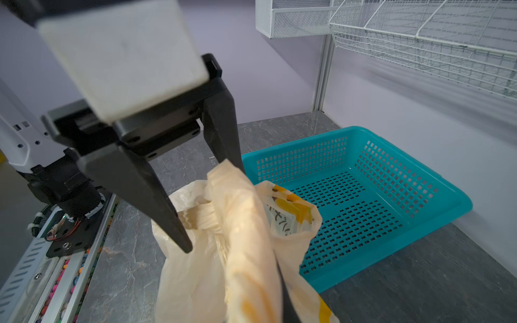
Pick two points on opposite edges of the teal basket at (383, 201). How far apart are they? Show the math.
True span ≈ 27.2 cm
Opposite edges: (328, 132), (393, 252)
Span in the image = sqrt((393 - 328)^2 + (252 - 132)^2) = 136 px
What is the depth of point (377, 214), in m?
0.40
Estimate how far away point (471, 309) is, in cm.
27.8
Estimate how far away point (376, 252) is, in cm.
23.9
